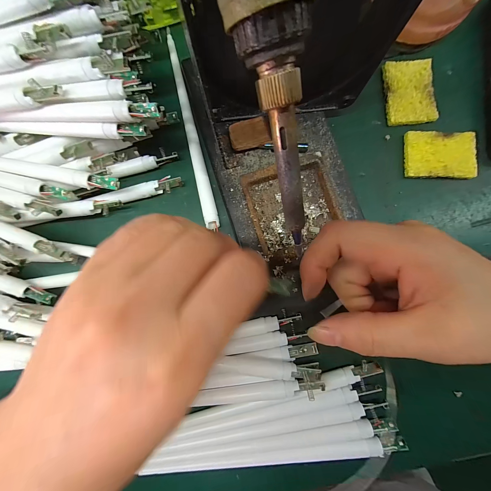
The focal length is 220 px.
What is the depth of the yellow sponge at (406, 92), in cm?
19.3
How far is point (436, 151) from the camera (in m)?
0.182
